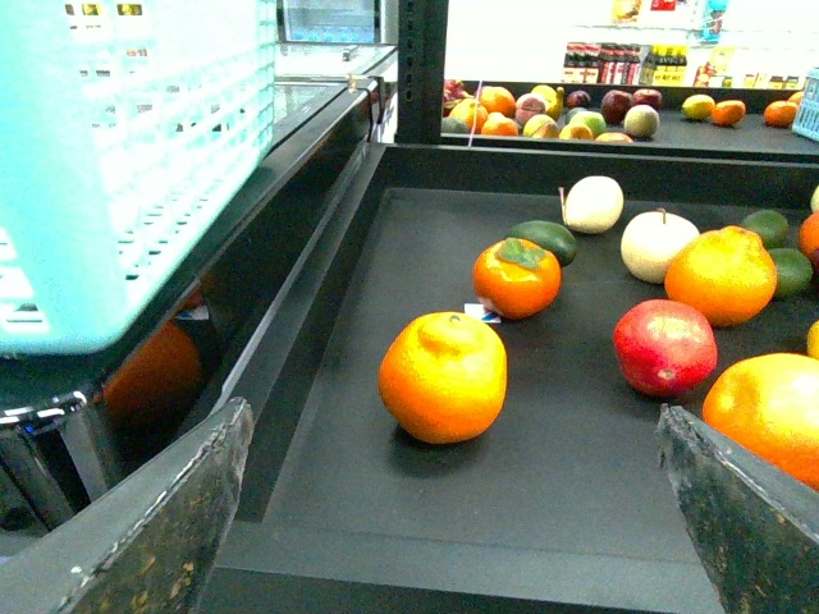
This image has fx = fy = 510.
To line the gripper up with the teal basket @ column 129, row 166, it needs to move 12.8 centimeters left.
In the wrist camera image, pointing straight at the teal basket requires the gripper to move up.
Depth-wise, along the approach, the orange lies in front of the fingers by 22.0 centimeters.
